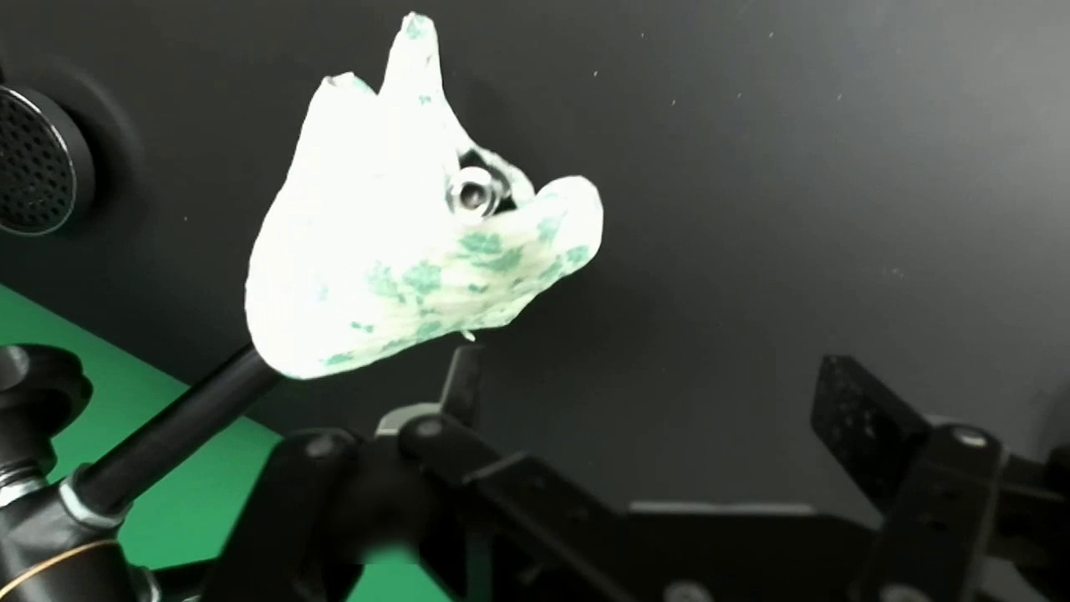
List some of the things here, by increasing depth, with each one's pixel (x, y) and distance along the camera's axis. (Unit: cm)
- black metal rod: [107, 486], 22.6 cm
- black clamp knob: [43, 389], 24.3 cm
- round black speaker: [47, 176], 37.2 cm

